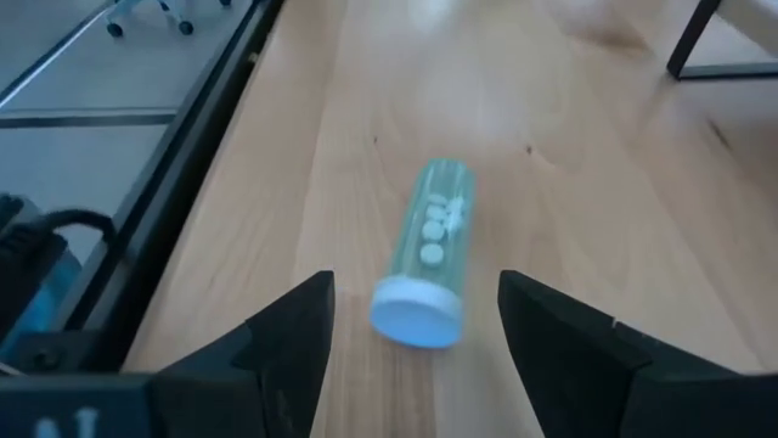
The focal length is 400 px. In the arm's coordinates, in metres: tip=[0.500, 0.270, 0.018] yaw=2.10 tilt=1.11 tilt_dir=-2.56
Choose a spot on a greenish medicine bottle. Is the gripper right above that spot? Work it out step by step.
Greenish medicine bottle: pixel (428, 248)
Where the gripper would land: (427, 288)
Gap right in the picture: about 0.001 m
Gap up in the picture: about 0.016 m
Picture right, in the arm's axes = (cos(yaw), sin(yaw)) = (cos(2.10), sin(2.10)) = (-0.505, 0.863)
Picture up, in the arm's axes = (-sin(yaw), cos(yaw)) = (-0.863, -0.505)
Move = gap right * picture right + gap up * picture up = 0.001 * (-0.505, 0.863) + 0.016 * (-0.863, -0.505) = (-0.014, -0.007) m
Goal = tip + move = (0.500, 0.270) + (-0.014, -0.007) = (0.486, 0.263) m
Length of the move = sqrt((-0.014)^2 + (-0.007)^2) = 0.016 m
Lined up (within 0.02 m)? 0.016 < 0.02, so yes
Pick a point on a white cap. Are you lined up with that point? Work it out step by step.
White cap: pixel (415, 318)
Where the gripper would land: (427, 288)
Gap right in the picture: about -0.004 m
Gap up in the picture: about -0.005 m
Picture right, in the arm's axes = (cos(yaw), sin(yaw)) = (cos(2.10), sin(2.10)) = (-0.505, 0.863)
Picture up, in the arm's axes = (-sin(yaw), cos(yaw)) = (-0.863, -0.505)
Move = gap right * picture right + gap up * picture up = -0.004 * (-0.505, 0.863) + (-0.005) * (-0.863, -0.505) = (0.006, -0.001) m
Goal = tip + move = (0.500, 0.270) + (0.006, -0.001) = (0.506, 0.269) m
Length of the move = sqrt(0.006^2 + (-0.001)^2) = 0.006 m
Lined up (within 0.02 m)? 0.006 < 0.02, so yes
